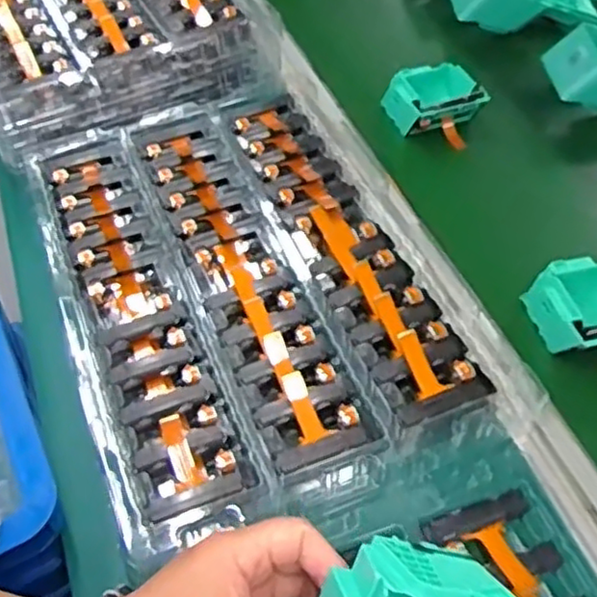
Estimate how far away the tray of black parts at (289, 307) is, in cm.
49.9
